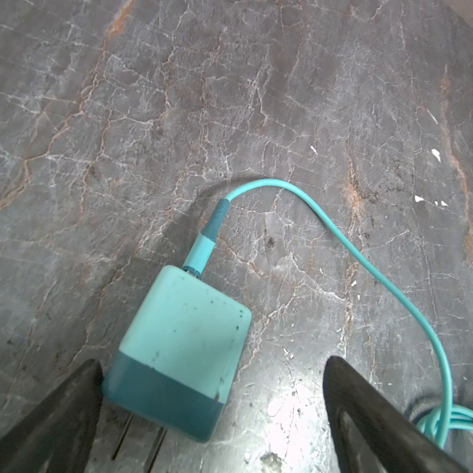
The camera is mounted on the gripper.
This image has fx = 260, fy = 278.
The planar move that aligns the end effector with the plug at (184, 348) is 1 cm left and 1 cm up.
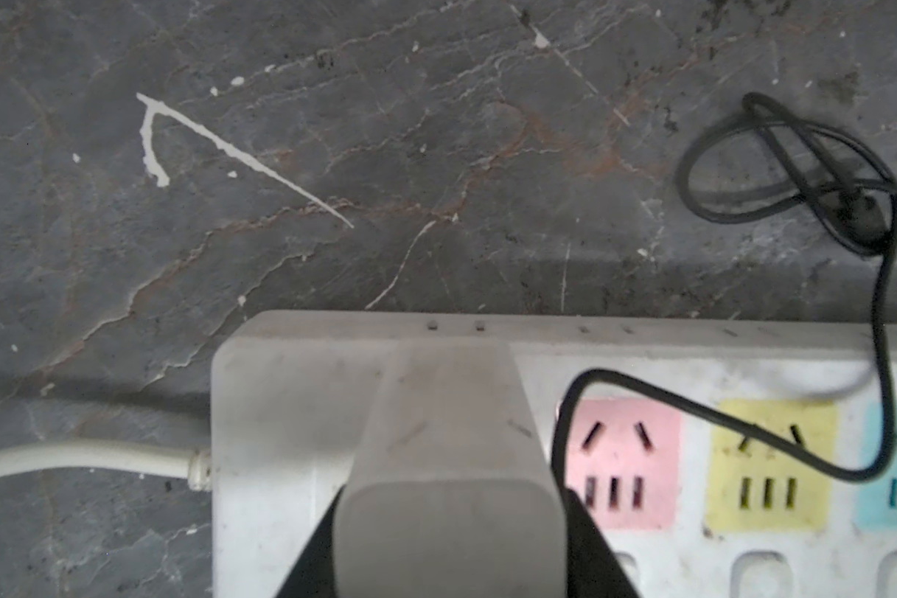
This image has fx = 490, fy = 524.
The planar move that aligns the end effector with the white power strip at (781, 588) is 9 cm right and 5 cm down.
